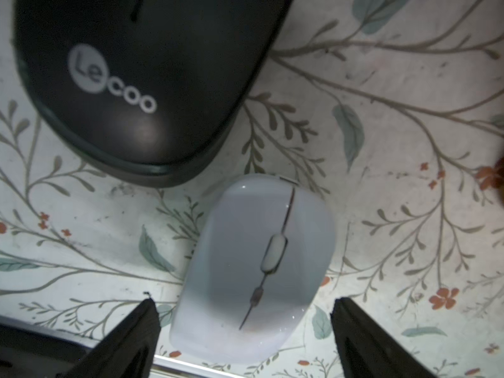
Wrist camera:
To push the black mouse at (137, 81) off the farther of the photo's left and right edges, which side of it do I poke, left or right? left
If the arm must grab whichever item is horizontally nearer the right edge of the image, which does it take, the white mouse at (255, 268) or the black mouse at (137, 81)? the white mouse
